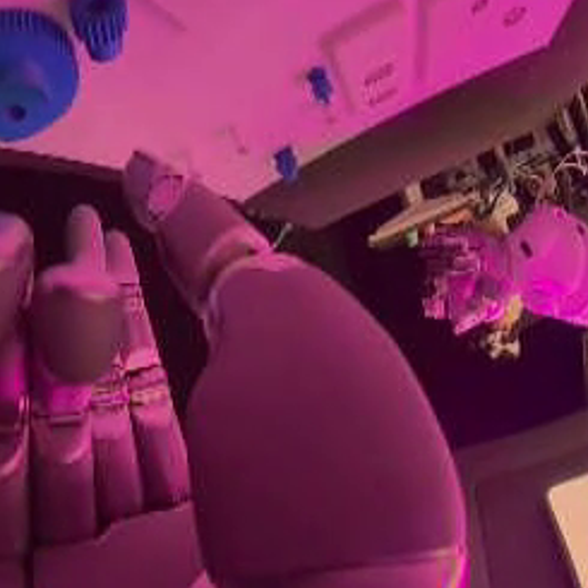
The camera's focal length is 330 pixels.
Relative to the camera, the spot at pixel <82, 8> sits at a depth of 8.4cm.
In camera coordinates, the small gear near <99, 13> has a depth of 8.7cm.
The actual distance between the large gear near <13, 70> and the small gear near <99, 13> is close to 3.7cm.
